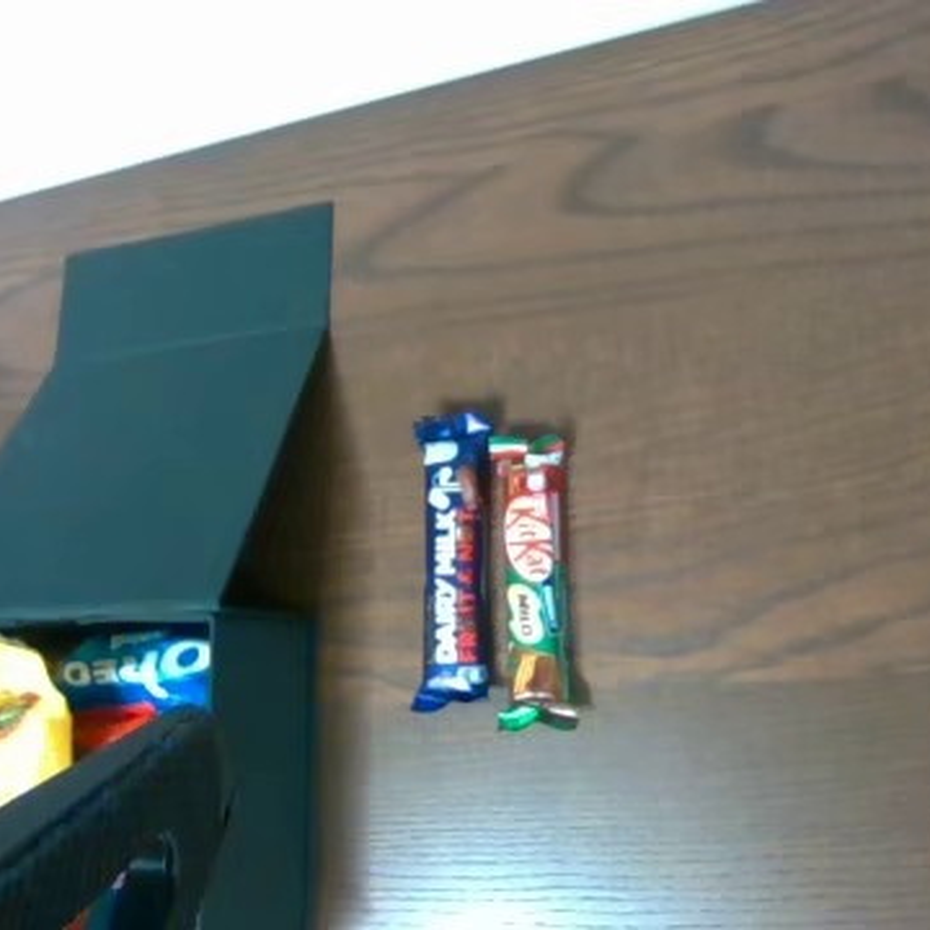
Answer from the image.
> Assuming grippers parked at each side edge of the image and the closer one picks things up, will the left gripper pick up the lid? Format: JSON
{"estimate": "yes"}
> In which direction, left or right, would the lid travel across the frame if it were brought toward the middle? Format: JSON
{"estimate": "right"}
